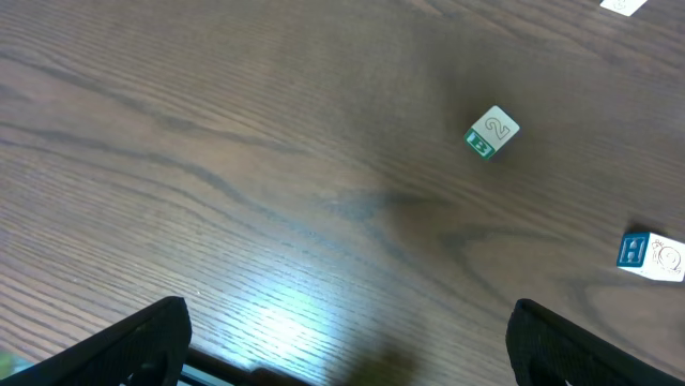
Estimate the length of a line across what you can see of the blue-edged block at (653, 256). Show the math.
Physical span ~ 3.5 cm
Endpoints: (648, 278), (659, 234)
Span in pixels = sqrt((659 - 648)**2 + (278 - 234)**2) = 45 px
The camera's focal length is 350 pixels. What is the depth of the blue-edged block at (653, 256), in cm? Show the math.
Depth = focal length * physical span / span in pixels = 350 * 3.5 / 45 = 27.2 cm
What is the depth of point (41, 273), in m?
0.328
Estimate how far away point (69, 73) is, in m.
0.364
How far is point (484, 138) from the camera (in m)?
0.296
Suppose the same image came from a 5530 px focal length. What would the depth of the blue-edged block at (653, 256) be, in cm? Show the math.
Depth = focal length * physical span / span in pixels = 5530 * 3.5 / 45 = 430.1 cm
